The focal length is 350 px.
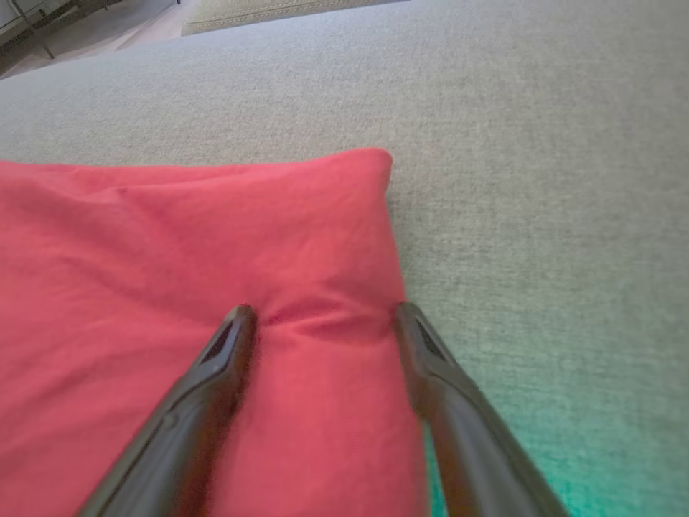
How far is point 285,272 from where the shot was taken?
0.336 ft

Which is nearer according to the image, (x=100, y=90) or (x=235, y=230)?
(x=235, y=230)

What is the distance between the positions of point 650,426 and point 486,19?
0.707ft

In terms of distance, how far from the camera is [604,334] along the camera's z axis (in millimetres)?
90

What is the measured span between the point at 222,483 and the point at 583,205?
12.6cm

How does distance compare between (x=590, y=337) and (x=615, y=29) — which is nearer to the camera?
(x=590, y=337)

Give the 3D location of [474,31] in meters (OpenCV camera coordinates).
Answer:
(0.068, -0.120, 0.200)

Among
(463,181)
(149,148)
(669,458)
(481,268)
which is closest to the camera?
(669,458)

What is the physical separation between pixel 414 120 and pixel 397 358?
0.103 metres

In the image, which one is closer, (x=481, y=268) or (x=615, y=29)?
(x=481, y=268)

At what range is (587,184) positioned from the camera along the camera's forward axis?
0.118 meters

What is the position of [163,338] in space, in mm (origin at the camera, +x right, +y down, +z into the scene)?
(-52, 23, 97)

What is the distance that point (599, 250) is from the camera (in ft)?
0.339

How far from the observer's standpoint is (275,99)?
0.185 metres

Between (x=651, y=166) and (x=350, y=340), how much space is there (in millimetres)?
112

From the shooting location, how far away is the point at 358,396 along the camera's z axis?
82mm

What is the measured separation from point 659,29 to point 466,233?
16.3 centimetres

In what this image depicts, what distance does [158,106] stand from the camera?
0.207m

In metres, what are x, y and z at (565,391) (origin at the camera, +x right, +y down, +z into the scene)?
(0.052, 0.031, 0.084)

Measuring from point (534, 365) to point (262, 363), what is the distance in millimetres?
69

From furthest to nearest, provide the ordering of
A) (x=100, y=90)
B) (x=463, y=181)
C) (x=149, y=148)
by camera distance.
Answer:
(x=100, y=90) > (x=149, y=148) > (x=463, y=181)

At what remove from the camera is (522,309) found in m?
0.097

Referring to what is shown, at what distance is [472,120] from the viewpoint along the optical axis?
0.146 meters
